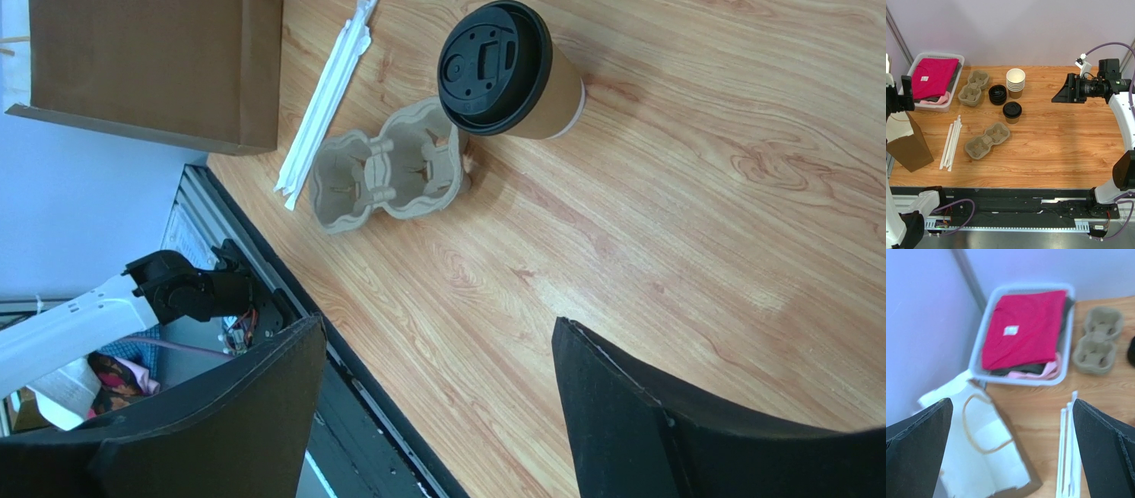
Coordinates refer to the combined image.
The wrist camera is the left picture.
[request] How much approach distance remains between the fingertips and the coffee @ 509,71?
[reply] about 21.4 centimeters
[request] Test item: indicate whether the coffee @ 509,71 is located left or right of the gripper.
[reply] right
